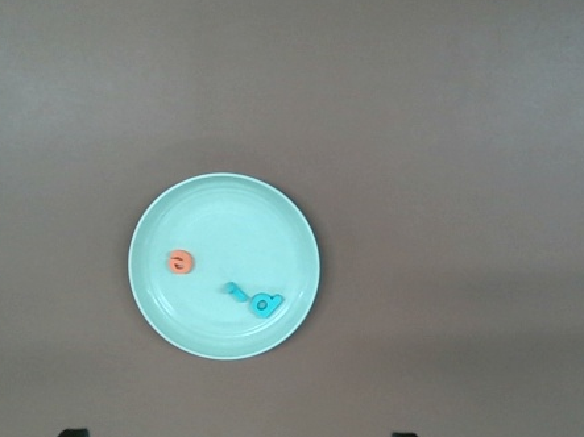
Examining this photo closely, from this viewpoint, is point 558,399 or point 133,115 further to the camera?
point 558,399

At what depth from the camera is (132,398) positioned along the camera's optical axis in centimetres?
56.8

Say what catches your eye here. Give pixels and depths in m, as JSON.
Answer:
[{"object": "green plate", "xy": [224, 217], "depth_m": 0.539}]

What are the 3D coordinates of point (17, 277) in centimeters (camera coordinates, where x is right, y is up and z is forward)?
(-30.4, -6.5, 55.2)

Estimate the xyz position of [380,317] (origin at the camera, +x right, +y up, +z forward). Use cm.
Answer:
(9.7, -11.0, 55.8)

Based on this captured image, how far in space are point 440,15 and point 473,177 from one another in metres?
0.165

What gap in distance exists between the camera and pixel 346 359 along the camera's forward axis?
56.4 cm

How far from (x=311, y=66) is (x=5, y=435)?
54.7cm

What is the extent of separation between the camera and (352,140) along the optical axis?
538 mm

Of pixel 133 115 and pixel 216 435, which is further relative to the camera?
pixel 216 435

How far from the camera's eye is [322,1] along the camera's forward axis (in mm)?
523

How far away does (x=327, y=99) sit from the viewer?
533 mm

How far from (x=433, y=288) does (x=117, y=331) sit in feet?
1.156

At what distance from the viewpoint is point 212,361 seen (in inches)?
22.19

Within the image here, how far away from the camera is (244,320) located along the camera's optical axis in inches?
21.72

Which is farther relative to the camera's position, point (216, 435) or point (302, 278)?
point (216, 435)

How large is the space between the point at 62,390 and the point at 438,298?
0.440m

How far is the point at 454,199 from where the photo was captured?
546mm
